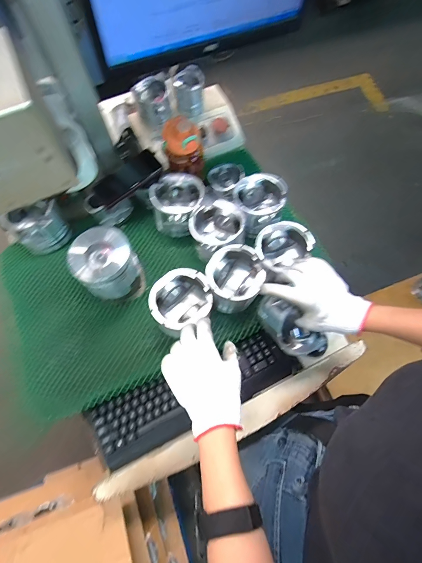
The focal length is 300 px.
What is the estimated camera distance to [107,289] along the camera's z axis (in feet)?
1.94

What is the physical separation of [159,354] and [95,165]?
0.43 metres

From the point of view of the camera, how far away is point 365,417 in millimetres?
250

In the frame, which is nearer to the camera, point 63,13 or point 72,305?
point 63,13

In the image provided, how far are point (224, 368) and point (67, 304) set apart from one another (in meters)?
0.40

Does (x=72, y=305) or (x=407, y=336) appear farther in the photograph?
(x=72, y=305)

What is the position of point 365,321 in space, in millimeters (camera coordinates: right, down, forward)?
(246, 64, 479)

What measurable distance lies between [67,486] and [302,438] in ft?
3.15

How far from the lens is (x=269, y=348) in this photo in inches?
26.81

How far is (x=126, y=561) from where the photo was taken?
73.5 cm

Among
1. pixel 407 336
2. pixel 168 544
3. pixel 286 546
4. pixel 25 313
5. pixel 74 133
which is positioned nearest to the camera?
pixel 286 546

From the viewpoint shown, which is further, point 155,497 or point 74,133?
point 155,497

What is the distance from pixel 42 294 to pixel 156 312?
30.3 cm

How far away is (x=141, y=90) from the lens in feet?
2.42

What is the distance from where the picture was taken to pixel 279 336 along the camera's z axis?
1.753ft

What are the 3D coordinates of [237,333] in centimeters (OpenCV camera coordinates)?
(5.5, 10.9, 63.2)

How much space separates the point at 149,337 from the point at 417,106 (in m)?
2.66

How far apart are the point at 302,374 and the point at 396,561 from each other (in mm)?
514

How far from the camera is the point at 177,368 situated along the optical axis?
43.3 cm

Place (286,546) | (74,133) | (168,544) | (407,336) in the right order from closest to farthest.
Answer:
(286,546) → (407,336) → (74,133) → (168,544)

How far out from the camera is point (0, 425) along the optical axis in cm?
137.8

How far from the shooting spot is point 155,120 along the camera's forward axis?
756mm

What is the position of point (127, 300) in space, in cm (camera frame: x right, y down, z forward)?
(-18.0, 4.2, 65.3)
